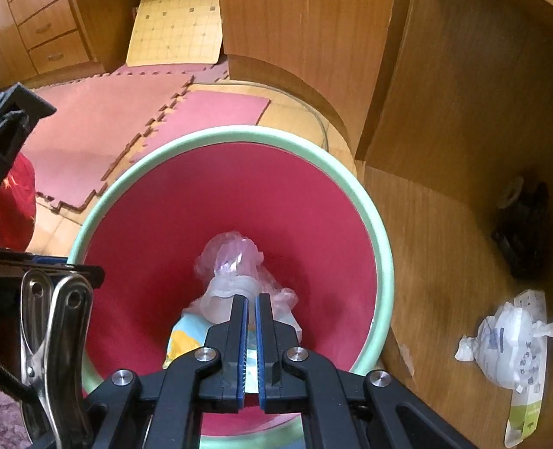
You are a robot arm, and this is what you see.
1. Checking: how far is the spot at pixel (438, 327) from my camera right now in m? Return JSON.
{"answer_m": 0.267}
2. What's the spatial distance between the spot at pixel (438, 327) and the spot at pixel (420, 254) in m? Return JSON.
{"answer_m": 0.100}
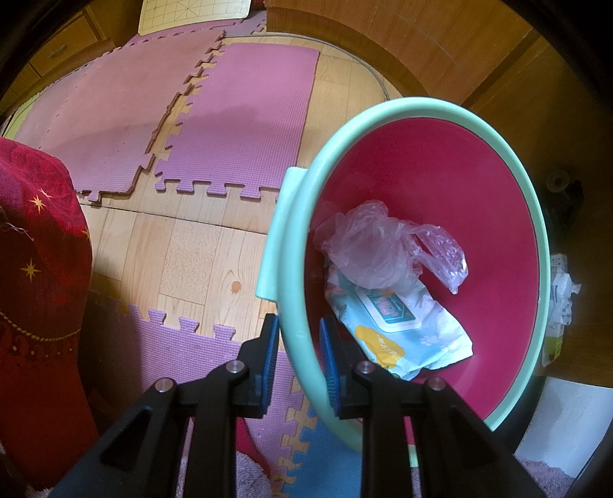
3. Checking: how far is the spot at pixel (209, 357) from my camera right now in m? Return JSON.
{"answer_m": 0.328}
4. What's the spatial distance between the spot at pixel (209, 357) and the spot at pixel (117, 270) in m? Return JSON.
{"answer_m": 0.230}
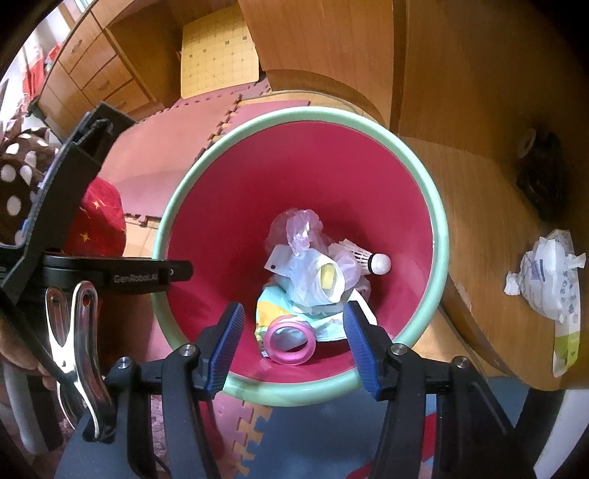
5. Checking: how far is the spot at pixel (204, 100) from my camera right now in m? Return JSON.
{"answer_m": 0.758}
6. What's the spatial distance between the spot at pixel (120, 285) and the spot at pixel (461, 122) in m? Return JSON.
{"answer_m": 0.447}
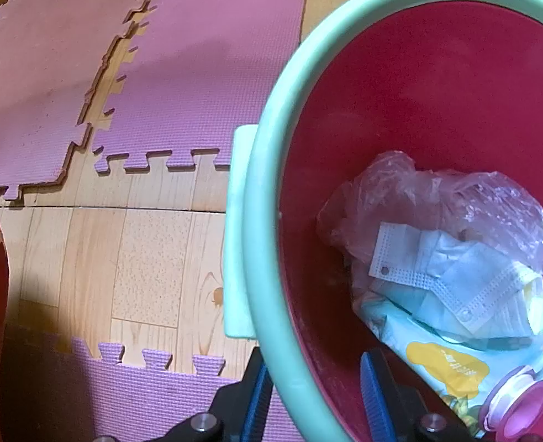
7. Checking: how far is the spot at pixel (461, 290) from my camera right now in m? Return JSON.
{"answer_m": 0.183}
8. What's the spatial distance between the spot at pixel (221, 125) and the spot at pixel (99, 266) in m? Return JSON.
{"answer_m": 0.219}
